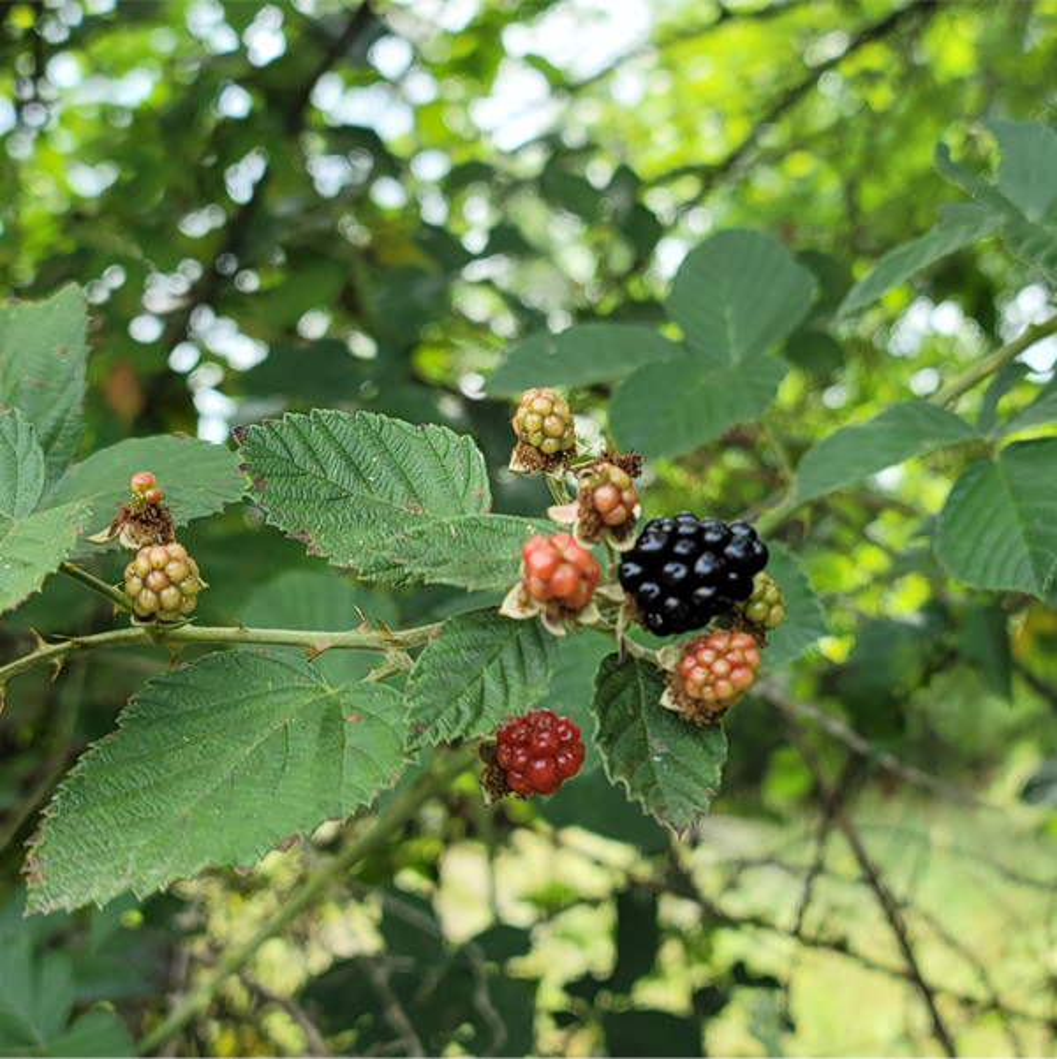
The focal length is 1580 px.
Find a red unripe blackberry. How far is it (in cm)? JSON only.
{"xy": [714, 673], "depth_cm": 23.8}
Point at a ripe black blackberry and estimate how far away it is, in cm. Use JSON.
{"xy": [691, 571], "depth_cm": 24.0}
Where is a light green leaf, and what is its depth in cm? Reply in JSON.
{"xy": [214, 777], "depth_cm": 24.6}
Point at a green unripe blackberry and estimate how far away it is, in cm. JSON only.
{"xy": [162, 582], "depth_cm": 24.4}
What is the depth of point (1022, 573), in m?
0.30
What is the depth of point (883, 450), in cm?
32.7
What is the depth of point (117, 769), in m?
0.25
